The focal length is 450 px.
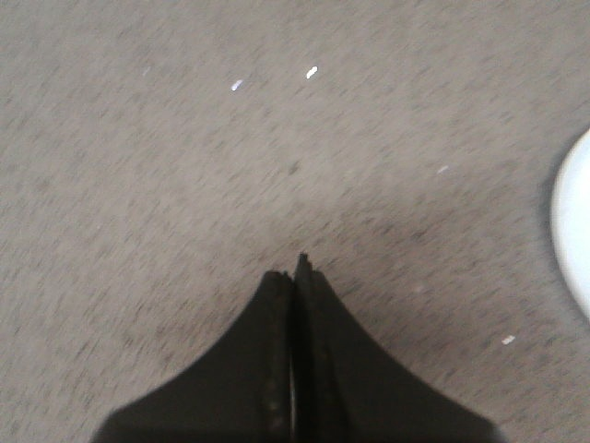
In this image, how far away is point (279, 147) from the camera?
314mm

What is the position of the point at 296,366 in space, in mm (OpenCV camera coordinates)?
(0, 39, 106)

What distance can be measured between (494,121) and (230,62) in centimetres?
19.4

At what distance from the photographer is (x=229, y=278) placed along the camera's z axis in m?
0.289

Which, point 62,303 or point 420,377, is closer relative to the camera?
point 420,377

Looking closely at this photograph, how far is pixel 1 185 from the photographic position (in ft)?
1.104

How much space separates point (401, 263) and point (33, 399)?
242 millimetres

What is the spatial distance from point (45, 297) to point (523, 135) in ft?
1.082

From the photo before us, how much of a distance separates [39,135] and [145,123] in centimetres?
8.4

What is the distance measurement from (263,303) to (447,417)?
4.9 cm

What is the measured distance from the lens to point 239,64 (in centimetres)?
34.3

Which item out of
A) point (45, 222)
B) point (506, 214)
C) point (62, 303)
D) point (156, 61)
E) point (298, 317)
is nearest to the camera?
point (298, 317)

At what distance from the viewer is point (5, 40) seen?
15.15 inches

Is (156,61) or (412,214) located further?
(156,61)

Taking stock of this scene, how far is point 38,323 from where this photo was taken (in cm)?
29.7

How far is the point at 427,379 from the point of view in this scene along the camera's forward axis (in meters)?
0.262

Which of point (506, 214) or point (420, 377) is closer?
point (420, 377)

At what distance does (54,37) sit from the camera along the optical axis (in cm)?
37.8

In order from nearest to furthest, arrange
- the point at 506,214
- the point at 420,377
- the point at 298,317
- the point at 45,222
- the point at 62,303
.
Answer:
1. the point at 298,317
2. the point at 420,377
3. the point at 506,214
4. the point at 62,303
5. the point at 45,222

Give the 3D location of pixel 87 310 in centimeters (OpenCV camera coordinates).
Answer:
(-13.5, 7.1, 29.5)

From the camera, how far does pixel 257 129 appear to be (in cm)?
32.2

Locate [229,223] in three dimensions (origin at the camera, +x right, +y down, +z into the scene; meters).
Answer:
(-0.044, 0.015, 0.301)
